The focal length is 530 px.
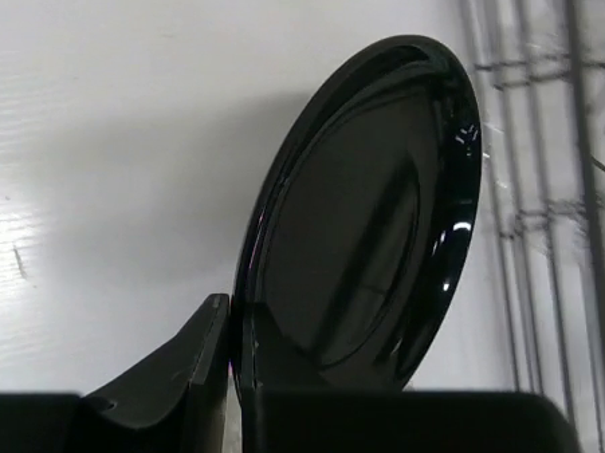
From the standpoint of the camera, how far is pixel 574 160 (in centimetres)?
40.9

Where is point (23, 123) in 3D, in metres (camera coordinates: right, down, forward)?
(-0.140, -0.052, 0.254)

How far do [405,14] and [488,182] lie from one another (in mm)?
125

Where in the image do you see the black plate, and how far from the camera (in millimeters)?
(365, 220), 201 millimeters

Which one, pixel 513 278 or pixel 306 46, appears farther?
pixel 513 278

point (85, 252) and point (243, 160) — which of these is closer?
point (85, 252)

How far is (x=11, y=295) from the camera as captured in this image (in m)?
0.253

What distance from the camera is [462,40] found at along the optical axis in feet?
1.193

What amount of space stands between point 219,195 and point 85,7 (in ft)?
0.390

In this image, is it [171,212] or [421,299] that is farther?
[171,212]

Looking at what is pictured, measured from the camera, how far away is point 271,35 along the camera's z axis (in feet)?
1.011

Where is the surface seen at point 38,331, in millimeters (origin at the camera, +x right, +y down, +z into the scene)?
(-136, 54, 259)

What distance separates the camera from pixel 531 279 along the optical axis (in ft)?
1.297

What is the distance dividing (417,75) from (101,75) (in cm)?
16.6

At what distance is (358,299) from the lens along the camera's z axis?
0.696ft

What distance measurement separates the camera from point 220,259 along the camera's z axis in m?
0.299

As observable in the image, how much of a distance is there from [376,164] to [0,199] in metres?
0.185

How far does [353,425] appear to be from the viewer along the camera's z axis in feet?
0.108
